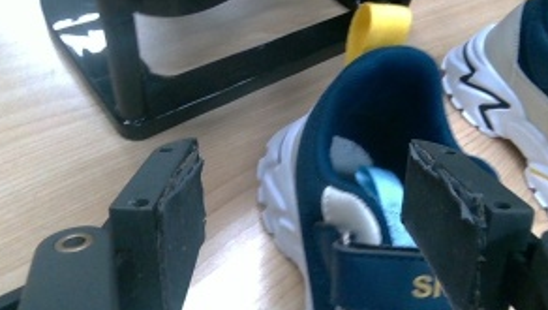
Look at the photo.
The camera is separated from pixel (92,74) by 25.8 centimeters.
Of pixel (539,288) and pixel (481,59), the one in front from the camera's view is pixel (539,288).
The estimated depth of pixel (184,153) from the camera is 10.1 centimeters.
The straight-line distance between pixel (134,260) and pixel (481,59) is 29.2 centimeters.
